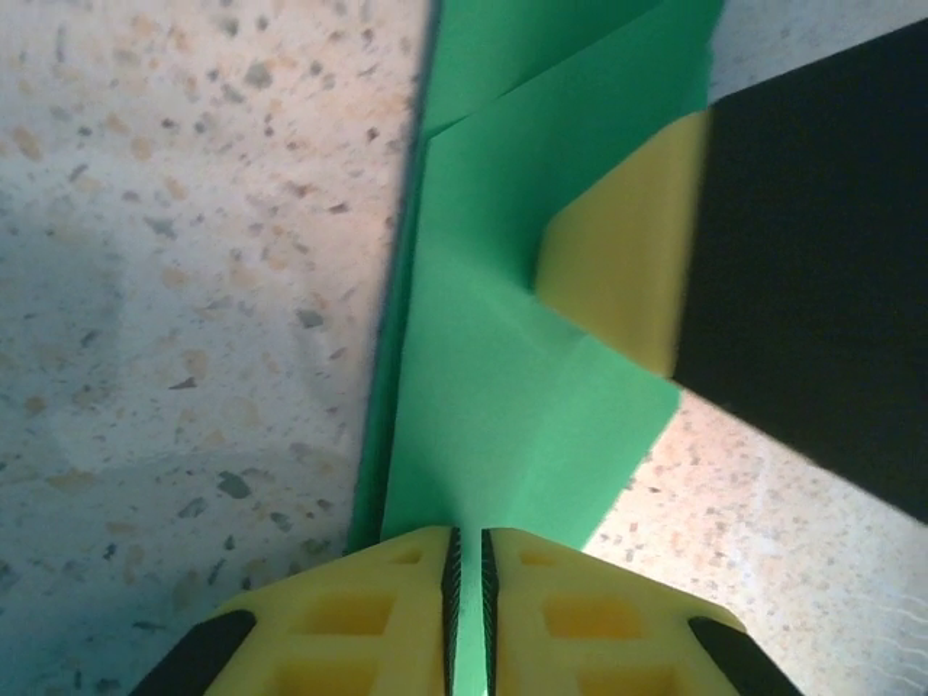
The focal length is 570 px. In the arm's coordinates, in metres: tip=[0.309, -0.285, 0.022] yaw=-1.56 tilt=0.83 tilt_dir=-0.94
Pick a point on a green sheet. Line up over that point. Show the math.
Green sheet: pixel (524, 424)
Going straight down, the gripper lands at: (429, 535)
Offset right in the image ~ 0.023 m
Offset up in the image ~ 0.018 m
Image right, in the arm's axes = (cos(yaw), sin(yaw)) = (cos(-1.56), sin(-1.56)) = (0.011, -1.000)
Image up, in the arm's axes = (-sin(yaw), cos(yaw)) = (1.000, 0.011)
Move = offset right * image right + offset up * image up = 0.023 * (0.011, -1.000) + 0.018 * (1.000, 0.011) = (0.018, -0.023) m
Goal = tip + move = (0.309, -0.285) + (0.018, -0.023) = (0.327, -0.308) m
Length of the move = sqrt(0.018**2 + (-0.023)**2) = 0.029 m
Lined up to begin with (within 0.02 m)? 0.029 >= 0.02, so no
